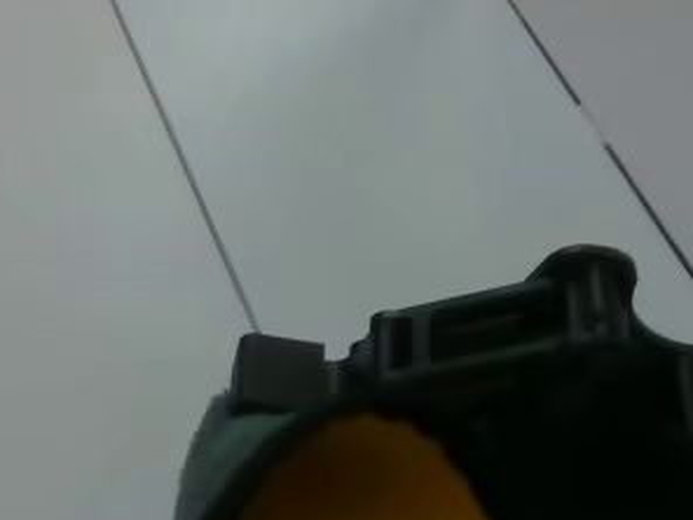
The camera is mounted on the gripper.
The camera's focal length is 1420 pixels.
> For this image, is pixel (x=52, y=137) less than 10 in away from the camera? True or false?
False
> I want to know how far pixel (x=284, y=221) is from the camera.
Pixel (x=284, y=221) sits 32.9 in from the camera.
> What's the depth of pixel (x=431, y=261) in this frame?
The distance between the lens and pixel (x=431, y=261) is 35.0 in.
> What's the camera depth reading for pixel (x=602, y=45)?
The camera's distance to pixel (x=602, y=45) comes out to 44.2 in.
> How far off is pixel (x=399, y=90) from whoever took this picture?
The camera's distance to pixel (x=399, y=90) comes out to 39.5 in.
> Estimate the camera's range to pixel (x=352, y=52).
Pixel (x=352, y=52) appears at a camera distance of 39.5 in.
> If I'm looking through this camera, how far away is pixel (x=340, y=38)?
The camera's distance to pixel (x=340, y=38) comes out to 39.8 in.
